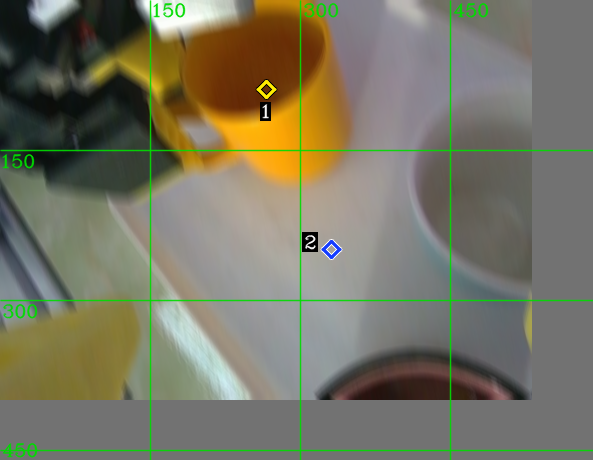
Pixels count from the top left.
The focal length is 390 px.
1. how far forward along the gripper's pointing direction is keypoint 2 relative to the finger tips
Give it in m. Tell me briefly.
0.133 meters ahead.
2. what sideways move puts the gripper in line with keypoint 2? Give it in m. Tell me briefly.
Roughly 0.003 meters right for keypoint 2.
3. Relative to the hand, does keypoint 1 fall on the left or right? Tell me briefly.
Left!
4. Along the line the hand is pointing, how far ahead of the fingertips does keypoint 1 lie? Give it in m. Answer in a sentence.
It's 0.205 meters.
